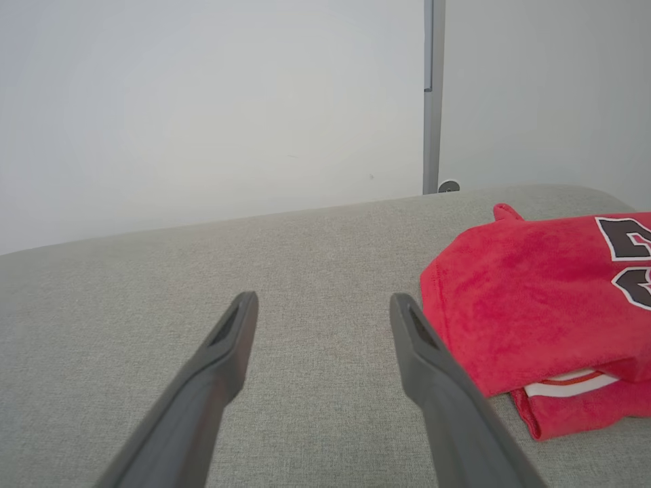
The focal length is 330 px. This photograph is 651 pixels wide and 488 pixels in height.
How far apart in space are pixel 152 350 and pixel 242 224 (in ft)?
0.785

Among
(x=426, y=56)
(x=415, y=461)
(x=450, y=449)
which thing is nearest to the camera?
(x=450, y=449)

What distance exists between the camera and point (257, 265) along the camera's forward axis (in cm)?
38.3

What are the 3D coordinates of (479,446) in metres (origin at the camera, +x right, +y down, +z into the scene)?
(0.029, 0.038, 0.060)

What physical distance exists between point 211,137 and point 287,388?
553 millimetres

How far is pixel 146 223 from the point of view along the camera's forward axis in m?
0.761

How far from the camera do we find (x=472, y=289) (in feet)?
0.858

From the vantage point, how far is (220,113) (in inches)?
25.02

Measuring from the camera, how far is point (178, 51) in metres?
0.584

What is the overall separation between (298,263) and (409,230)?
13.9 cm

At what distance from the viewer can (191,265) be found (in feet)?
1.340

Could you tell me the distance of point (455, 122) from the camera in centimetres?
65.9

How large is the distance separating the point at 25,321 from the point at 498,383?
1.620 ft

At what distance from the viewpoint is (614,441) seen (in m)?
0.188

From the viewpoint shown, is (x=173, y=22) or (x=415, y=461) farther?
(x=173, y=22)

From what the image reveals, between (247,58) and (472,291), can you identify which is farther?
(247,58)

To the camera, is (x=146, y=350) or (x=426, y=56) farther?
(x=426, y=56)

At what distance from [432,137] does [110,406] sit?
0.646m

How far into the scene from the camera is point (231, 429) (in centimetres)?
23.1

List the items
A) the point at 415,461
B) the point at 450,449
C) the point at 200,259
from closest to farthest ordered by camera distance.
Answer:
1. the point at 450,449
2. the point at 415,461
3. the point at 200,259

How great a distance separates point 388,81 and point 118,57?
0.472 meters

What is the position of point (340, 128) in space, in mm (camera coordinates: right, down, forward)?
(27, -215, 641)

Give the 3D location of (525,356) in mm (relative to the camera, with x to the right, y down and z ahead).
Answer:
(131, 74, 213)
